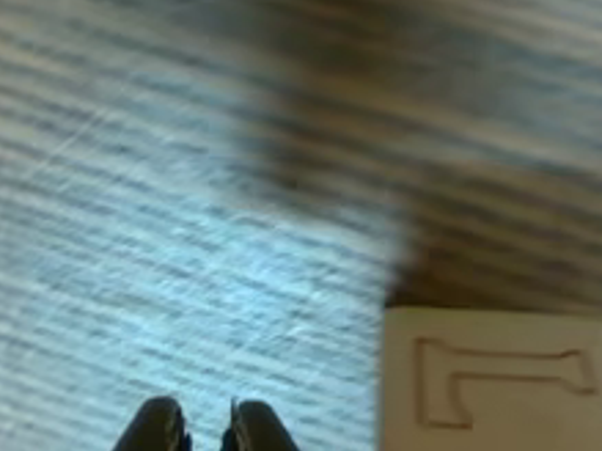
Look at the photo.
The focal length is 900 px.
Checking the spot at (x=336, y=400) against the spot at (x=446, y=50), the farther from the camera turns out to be the spot at (x=336, y=400).
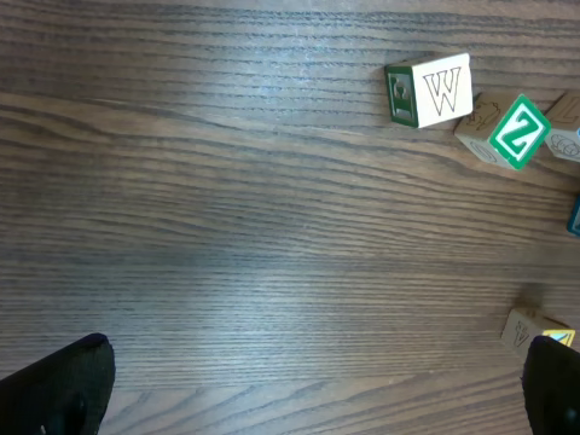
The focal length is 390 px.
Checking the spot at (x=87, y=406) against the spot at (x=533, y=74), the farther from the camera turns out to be the spot at (x=533, y=74).
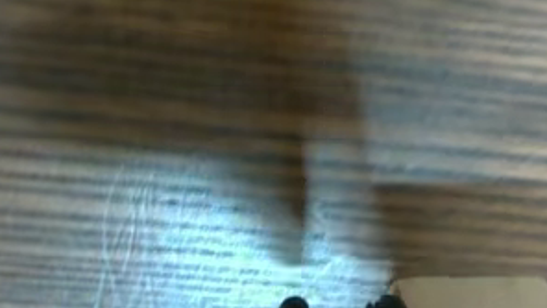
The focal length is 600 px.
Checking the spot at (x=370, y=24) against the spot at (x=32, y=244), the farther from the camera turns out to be the spot at (x=32, y=244).
